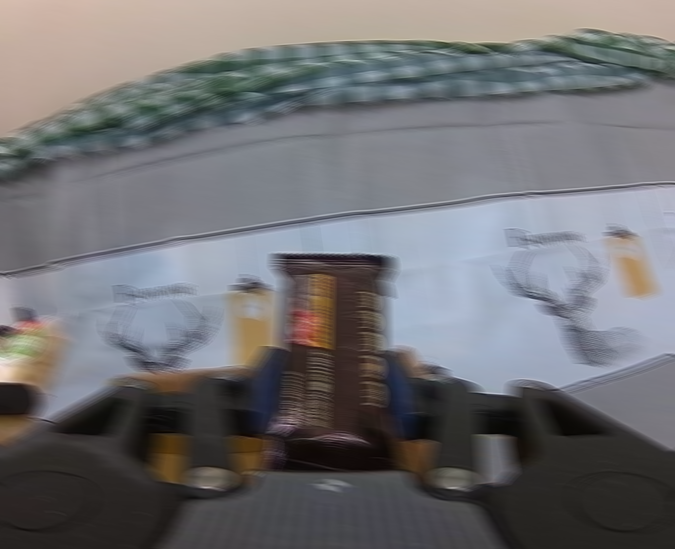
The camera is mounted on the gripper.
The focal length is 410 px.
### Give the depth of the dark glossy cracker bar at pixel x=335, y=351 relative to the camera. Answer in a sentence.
From the viewpoint of this photo, the dark glossy cracker bar at pixel x=335, y=351 is 137 millimeters away.

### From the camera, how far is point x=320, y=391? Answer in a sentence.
The camera is separated from point x=320, y=391 by 125 millimeters.

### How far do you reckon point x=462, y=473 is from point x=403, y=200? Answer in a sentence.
In the real scene, point x=462, y=473 and point x=403, y=200 are separated by 553 millimeters, point to point.

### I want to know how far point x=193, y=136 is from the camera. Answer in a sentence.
Relative to the camera, point x=193, y=136 sits at a depth of 576 millimeters.

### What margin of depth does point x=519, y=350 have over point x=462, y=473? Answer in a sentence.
The depth gap between point x=462, y=473 and the farther point x=519, y=350 is 455 millimeters.

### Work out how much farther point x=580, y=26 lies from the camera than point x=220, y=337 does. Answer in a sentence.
Seen from the camera, point x=580, y=26 lies further off than point x=220, y=337 by about 128 millimeters.

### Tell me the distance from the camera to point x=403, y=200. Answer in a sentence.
The camera depth at point x=403, y=200 is 590 millimeters.

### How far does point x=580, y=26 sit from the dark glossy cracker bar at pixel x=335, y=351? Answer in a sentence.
The segment joining the dark glossy cracker bar at pixel x=335, y=351 and point x=580, y=26 has a length of 993 millimeters.

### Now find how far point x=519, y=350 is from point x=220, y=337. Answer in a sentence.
The Euclidean distance from point x=220, y=337 to point x=519, y=350 measures 418 millimeters.

